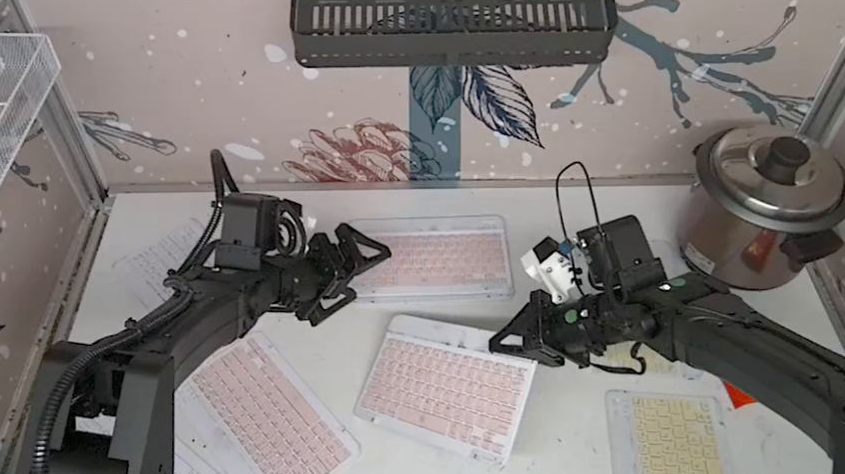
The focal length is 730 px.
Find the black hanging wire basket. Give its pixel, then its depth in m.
(555, 17), 0.952 m
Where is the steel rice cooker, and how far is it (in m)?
(762, 204), 0.954 m
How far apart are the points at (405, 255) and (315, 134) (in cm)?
26.1
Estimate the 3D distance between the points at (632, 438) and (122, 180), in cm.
92.6
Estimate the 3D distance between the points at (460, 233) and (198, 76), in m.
0.472
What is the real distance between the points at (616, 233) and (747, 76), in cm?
56.6
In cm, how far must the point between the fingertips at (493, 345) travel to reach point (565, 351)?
10.3
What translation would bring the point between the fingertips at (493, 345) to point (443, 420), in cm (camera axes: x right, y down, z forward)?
-6.0, 9.1, 0.4
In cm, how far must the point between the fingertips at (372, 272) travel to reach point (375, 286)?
14.4
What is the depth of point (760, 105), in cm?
116.0
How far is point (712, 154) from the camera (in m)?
1.020
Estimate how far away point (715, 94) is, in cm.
114.6
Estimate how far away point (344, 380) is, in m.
0.988
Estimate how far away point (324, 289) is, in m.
0.852
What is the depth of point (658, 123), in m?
1.198
